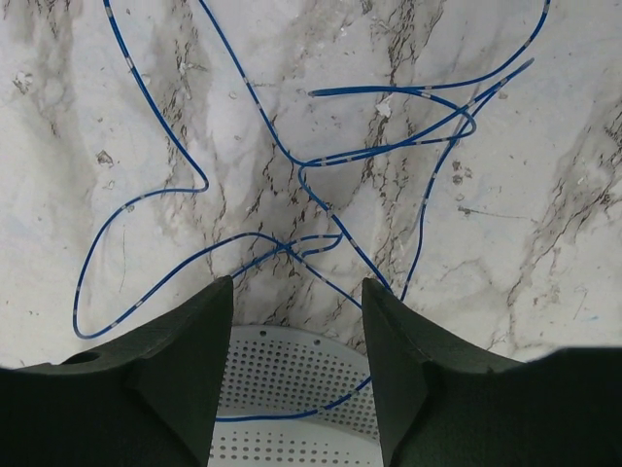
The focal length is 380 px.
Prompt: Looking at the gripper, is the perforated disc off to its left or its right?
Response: left

